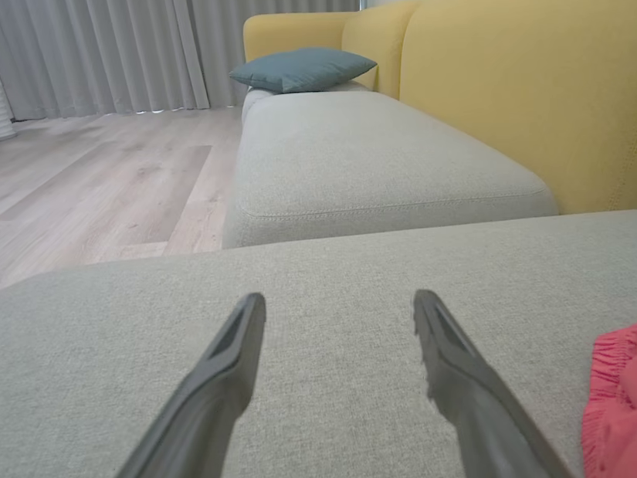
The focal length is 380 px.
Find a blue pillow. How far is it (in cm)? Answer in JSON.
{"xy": [300, 67], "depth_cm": 151.2}
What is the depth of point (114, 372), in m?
0.25
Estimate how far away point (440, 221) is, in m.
0.59
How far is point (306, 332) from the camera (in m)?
0.27
